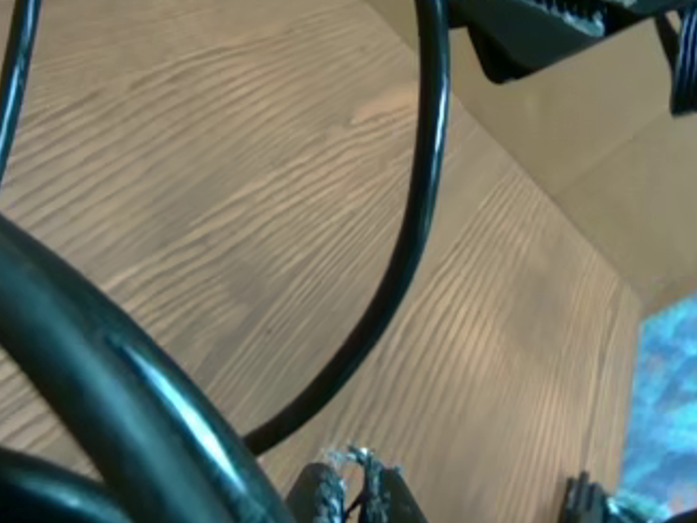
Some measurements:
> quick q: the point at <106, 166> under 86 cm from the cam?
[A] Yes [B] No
A
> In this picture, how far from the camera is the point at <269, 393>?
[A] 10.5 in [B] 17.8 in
B
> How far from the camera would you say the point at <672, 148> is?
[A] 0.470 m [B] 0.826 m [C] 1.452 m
B
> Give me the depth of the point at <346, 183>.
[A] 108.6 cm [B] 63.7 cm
B
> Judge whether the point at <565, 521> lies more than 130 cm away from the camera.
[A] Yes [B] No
B
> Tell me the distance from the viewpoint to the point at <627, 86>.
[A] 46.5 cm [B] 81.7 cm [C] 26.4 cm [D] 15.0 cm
B
